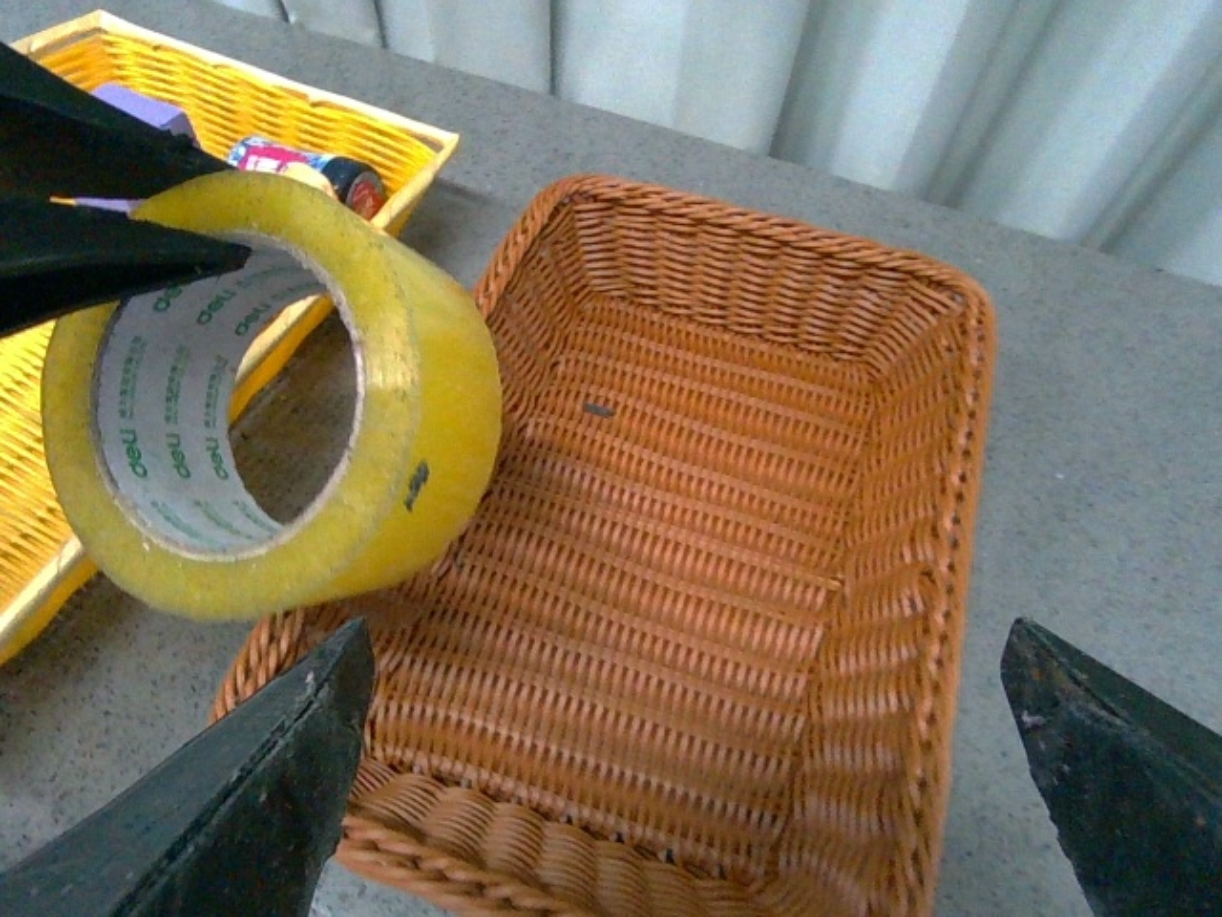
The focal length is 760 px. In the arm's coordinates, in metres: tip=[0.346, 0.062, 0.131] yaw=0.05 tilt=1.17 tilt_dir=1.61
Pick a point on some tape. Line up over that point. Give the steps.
Tape: at (411, 409)
Spot straight below the gripper: (618, 876)
Gap right in the image ~ -0.053 m
Gap up in the image ~ 0.070 m
Image right, in the arm's axes = (cos(yaw), sin(yaw)) = (cos(0.05), sin(0.05)) = (0.999, 0.050)
Image up, in the arm's axes = (-sin(yaw), cos(yaw)) = (-0.050, 0.999)
Move = gap right * image right + gap up * image up = -0.053 * (0.999, 0.050) + 0.070 * (-0.050, 0.999) = (-0.056, 0.067) m
Target = tip + move = (0.346, 0.062) + (-0.056, 0.067) = (0.290, 0.129) m
Length of the move = sqrt((-0.056)**2 + 0.067**2) = 0.087 m
Lined up to begin with (within 0.02 m)? 0.087 >= 0.02, so no
